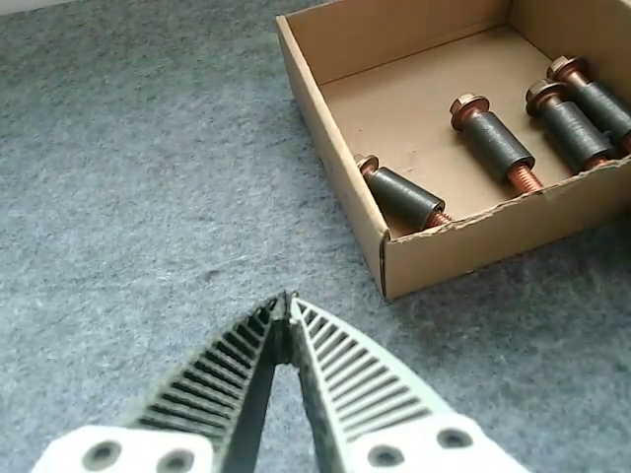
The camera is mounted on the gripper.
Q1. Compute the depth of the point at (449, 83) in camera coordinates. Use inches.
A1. Roughly 10.3in.

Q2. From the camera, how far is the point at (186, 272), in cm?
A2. Maybe 22.0cm.

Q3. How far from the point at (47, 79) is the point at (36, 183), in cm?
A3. Best guess: 11.2cm.

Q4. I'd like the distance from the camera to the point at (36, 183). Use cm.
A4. It's 27.5cm away.

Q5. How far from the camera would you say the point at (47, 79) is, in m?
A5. The depth is 0.338m.

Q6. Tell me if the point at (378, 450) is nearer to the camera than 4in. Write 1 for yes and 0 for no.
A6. 1

